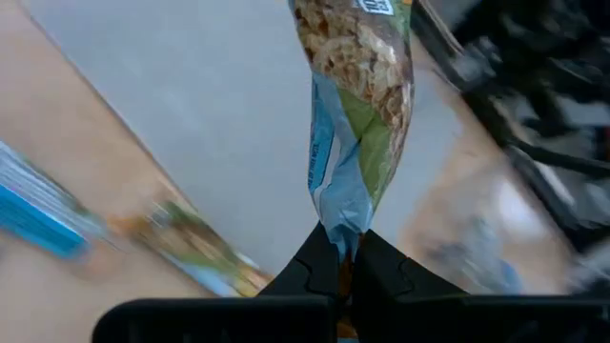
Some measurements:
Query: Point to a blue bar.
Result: (37, 205)
